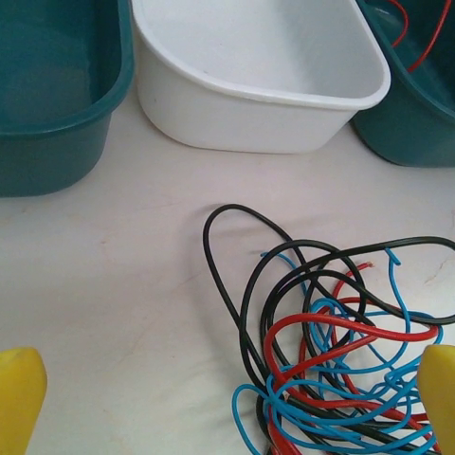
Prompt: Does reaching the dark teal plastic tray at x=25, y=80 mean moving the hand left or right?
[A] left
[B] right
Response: A

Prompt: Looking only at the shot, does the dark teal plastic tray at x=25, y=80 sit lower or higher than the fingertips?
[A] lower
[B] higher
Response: B

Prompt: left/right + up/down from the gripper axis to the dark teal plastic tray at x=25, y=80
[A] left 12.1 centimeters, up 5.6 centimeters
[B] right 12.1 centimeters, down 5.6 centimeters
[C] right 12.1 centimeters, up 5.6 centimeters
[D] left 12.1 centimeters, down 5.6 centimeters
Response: A

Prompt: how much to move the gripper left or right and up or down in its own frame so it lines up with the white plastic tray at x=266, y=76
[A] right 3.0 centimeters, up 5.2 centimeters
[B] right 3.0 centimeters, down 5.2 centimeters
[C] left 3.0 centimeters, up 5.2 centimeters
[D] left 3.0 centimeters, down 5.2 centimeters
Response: A

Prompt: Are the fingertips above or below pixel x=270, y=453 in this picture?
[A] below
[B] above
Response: B

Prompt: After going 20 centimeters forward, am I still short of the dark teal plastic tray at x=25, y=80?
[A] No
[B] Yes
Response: A

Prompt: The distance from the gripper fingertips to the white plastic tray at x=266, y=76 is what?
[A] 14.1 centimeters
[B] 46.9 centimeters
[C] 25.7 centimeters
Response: C

